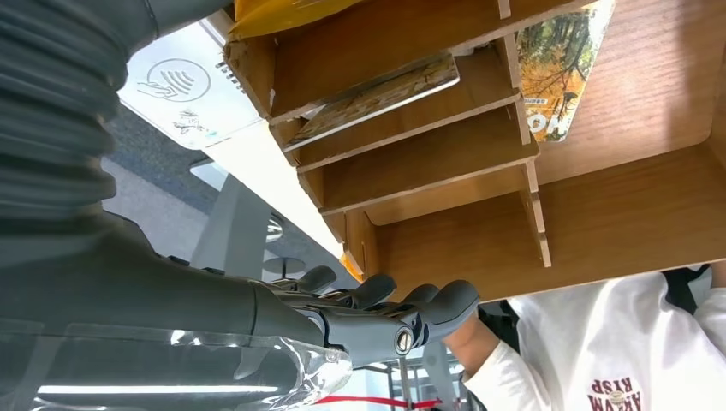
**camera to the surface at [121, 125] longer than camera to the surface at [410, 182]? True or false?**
true

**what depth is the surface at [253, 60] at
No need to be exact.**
About 135 millimetres.

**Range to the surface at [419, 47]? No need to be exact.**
The camera is 117 millimetres from the surface at [419, 47].

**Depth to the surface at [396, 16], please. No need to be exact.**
129 millimetres from the camera.

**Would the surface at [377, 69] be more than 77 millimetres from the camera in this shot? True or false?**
true

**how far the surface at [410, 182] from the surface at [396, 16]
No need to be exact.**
roughly 60 millimetres

